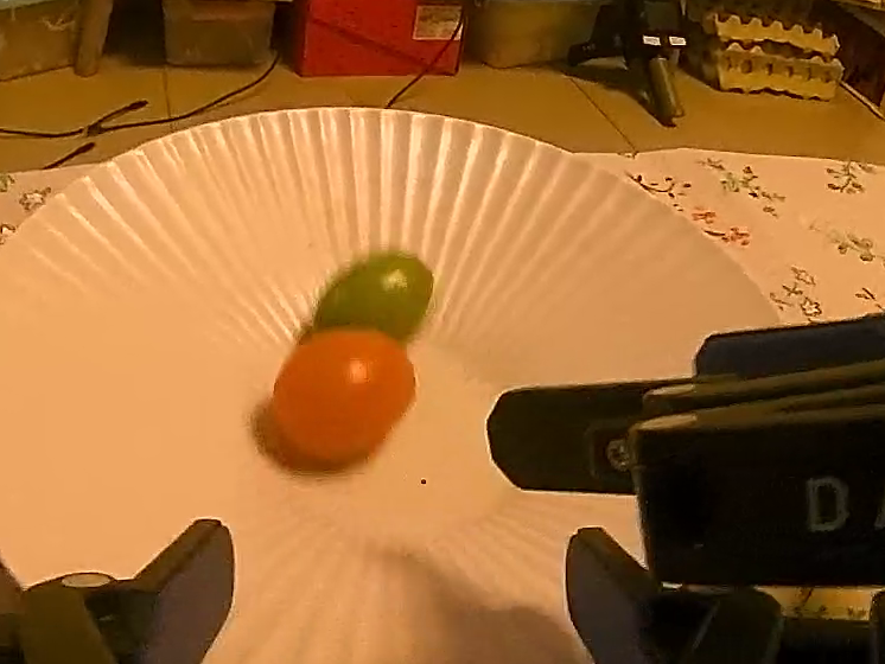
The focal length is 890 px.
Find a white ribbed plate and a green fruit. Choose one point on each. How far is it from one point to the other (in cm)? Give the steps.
White ribbed plate: pixel (142, 289), depth ≈ 22.8 cm
Green fruit: pixel (376, 292), depth ≈ 23.4 cm
Gap across the image ≈ 6.2 cm
Depth gap = 23.4 − 22.8 = 0.6 cm
Distance = √(gap across the image² + depth gap²) = √(6.2² + 0.6²) = 6.2 cm
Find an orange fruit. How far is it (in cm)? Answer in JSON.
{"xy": [341, 410], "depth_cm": 20.8}
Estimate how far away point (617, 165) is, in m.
0.357
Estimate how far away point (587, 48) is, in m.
1.255
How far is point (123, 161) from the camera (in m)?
0.242
